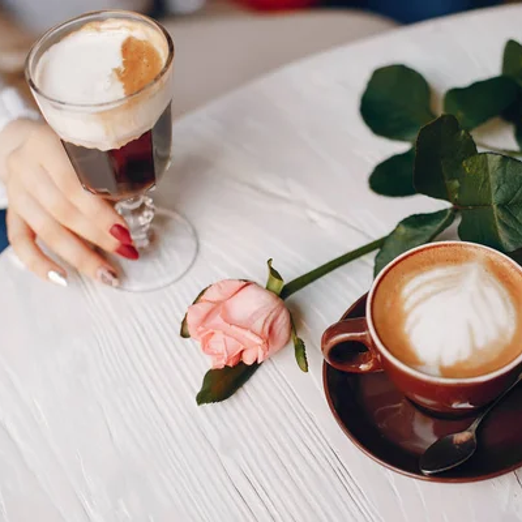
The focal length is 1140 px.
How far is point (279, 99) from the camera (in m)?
0.81
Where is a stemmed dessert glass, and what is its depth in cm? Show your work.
Position in the image: (124, 154)
Endpoints: (80, 16), (166, 285)
Size in the image = sqrt((166 - 80)**2 + (285 - 16)**2) = 282 px
True size ~ 16.7 cm
Depth = focal length * true size / size in the image = 1140 * 16.7 / 282 = 67.5 cm
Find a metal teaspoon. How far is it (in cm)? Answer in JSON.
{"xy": [467, 437], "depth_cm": 60.5}
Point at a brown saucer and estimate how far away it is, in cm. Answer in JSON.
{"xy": [418, 428], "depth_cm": 61.8}
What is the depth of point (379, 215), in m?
0.73
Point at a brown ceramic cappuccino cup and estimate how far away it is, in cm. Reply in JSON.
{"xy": [444, 325], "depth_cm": 59.5}
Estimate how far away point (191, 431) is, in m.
0.64
